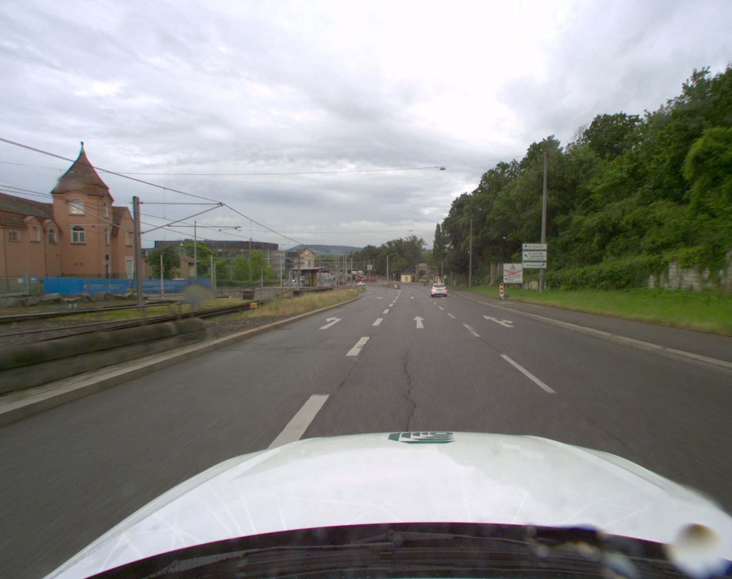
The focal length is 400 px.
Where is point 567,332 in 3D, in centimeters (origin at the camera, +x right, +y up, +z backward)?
(622, -130, -1142)

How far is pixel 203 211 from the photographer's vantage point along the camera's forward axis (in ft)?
78.1

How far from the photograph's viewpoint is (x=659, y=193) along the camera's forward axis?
24673 mm

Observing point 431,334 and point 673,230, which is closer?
point 431,334

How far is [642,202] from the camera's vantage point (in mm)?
24298

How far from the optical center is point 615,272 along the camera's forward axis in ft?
68.2

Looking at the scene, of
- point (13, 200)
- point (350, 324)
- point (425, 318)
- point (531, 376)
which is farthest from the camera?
point (13, 200)

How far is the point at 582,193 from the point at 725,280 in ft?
70.7

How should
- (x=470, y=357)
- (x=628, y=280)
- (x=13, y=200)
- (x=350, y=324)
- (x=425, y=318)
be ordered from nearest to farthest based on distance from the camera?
(x=470, y=357) < (x=350, y=324) < (x=425, y=318) < (x=628, y=280) < (x=13, y=200)

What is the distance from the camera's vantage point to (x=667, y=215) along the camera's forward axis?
1924cm

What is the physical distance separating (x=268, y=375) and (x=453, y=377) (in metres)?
3.10

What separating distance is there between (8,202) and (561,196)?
211ft

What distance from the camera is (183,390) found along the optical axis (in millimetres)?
6227

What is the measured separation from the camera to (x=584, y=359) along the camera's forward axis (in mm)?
7296

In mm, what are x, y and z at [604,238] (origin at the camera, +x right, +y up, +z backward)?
(17504, 3682, -26810)

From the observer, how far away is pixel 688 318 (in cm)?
1070

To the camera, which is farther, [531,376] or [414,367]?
[414,367]

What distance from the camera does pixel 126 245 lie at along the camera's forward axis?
67726 millimetres

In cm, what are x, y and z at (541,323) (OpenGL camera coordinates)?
(667, -125, -1421)

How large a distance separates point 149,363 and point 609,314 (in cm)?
1492

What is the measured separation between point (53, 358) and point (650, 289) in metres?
22.8

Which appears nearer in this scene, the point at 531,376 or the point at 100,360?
the point at 531,376

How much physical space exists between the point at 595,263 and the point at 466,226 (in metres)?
45.3
